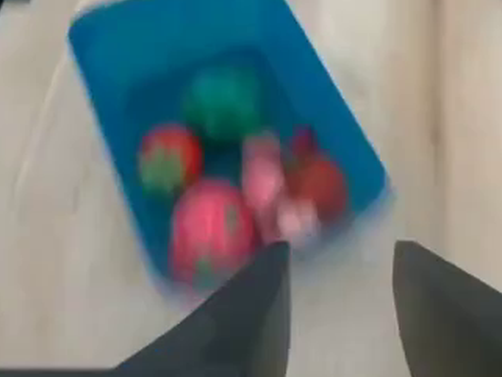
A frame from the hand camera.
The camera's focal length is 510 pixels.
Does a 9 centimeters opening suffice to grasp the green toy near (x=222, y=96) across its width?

Yes.

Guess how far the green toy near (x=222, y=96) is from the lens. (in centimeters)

About 30.8 centimeters.

